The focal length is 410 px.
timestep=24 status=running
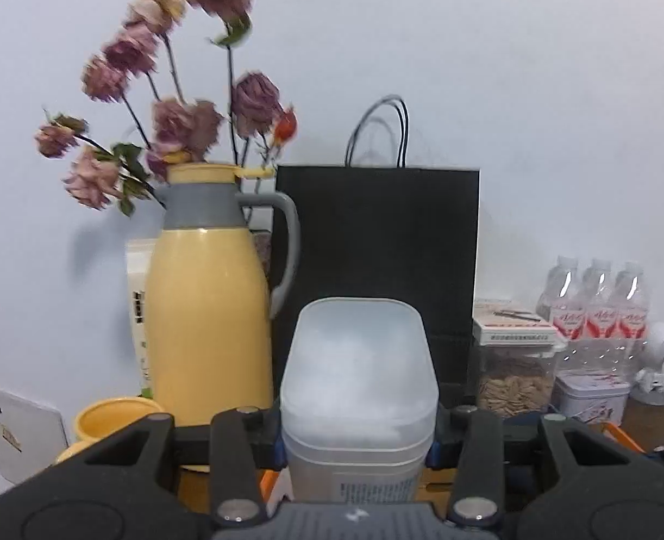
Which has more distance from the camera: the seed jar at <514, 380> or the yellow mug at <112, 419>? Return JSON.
{"estimate": "seed jar"}
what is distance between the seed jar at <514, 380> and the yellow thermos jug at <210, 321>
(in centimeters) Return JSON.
{"estimate_cm": 35.9}
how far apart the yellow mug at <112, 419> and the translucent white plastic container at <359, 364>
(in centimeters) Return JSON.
{"estimate_cm": 36.6}
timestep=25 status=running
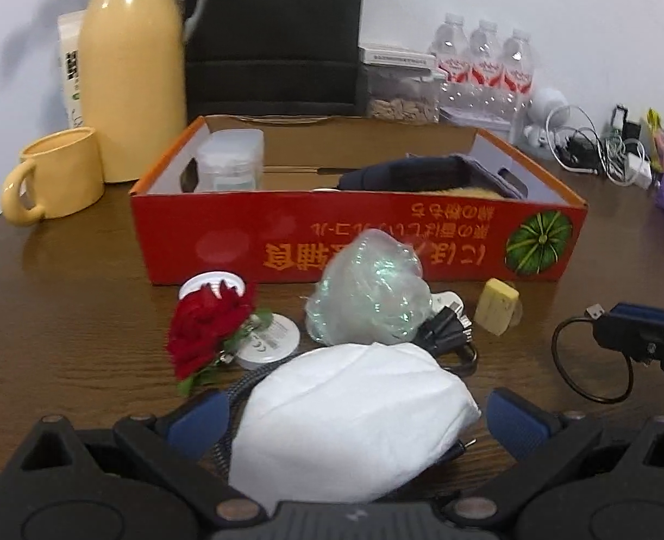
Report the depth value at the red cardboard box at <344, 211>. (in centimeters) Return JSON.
{"estimate_cm": 24.8}
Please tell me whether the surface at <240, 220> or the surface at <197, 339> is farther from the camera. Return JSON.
{"estimate": "surface at <240, 220>"}
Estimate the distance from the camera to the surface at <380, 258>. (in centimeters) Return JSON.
{"estimate_cm": 20.3}
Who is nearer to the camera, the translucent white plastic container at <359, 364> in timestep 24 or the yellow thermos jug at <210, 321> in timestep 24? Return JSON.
{"estimate": "translucent white plastic container"}
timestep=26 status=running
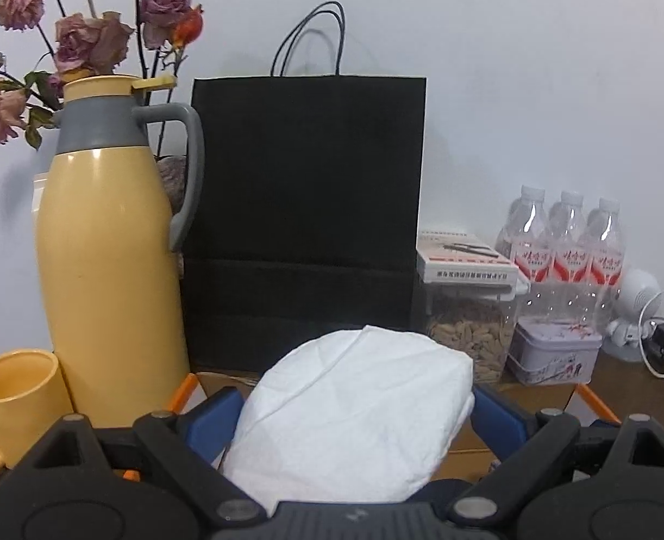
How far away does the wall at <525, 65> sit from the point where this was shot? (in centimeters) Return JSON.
{"estimate_cm": 45.0}
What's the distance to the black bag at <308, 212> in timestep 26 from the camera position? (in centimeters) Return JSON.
{"estimate_cm": 41.3}
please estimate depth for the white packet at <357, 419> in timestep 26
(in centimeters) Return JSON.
{"estimate_cm": 12.1}
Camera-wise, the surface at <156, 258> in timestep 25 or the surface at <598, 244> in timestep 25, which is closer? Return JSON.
{"estimate": "surface at <156, 258> in timestep 25"}
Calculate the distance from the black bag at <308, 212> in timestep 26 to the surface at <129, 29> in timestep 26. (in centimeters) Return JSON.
{"estimate_cm": 27.3}
